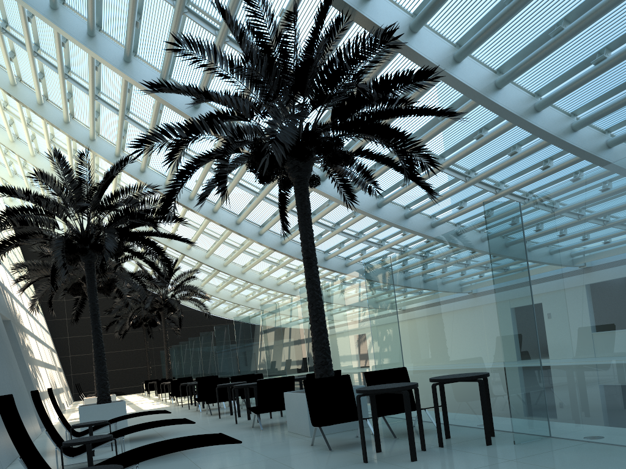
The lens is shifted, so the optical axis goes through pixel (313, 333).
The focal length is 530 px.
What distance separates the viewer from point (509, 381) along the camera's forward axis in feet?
18.8

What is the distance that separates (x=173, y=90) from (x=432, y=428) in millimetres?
6130

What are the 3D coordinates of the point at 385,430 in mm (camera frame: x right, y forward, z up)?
(1051, 7734, -1404)

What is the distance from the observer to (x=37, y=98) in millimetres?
17705

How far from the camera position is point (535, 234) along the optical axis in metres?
5.82

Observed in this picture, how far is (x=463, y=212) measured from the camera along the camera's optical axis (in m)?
15.0

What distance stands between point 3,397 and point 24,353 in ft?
41.5

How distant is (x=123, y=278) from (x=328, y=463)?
14359 millimetres

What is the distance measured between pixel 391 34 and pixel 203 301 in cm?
3042

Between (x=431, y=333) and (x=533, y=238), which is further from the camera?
(x=431, y=333)

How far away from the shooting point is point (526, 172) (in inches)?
512

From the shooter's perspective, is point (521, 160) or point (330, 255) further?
point (330, 255)

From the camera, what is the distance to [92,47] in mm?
12989

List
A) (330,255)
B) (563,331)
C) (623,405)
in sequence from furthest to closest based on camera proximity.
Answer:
(330,255) → (563,331) → (623,405)

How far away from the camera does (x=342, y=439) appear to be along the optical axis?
287 inches

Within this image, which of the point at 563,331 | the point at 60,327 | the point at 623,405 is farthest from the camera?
the point at 60,327

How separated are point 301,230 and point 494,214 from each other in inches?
143

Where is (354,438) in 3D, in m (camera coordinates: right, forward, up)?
(0.56, 7.29, -1.44)

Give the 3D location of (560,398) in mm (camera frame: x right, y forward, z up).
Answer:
(2647, 5706, -695)

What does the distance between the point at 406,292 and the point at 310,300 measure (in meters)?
1.54

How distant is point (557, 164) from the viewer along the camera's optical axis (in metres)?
11.9

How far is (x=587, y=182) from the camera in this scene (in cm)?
517

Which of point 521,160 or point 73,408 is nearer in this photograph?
point 521,160
